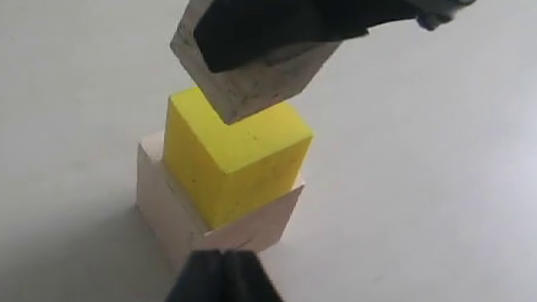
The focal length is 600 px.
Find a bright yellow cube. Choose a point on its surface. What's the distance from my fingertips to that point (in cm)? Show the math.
Where the fingertips would meet: pixel (229, 295), depth ~ 12.0 cm
Bright yellow cube: pixel (236, 168), depth ~ 31.2 cm
Forward = object depth - fingertip depth = 31.2 - 12.0 = 19.2 cm
Right of the fingertips ~ 0.6 cm
Down from the fingertips ~ -1.5 cm
Straight-line distance = sqrt(forward**2 + right**2 + down**2) = sqrt(19.2**2 + 0.6**2 + (-1.5)**2) = 19.3 cm
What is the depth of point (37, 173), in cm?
45.7
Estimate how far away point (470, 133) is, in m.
0.537
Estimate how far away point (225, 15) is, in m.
0.232
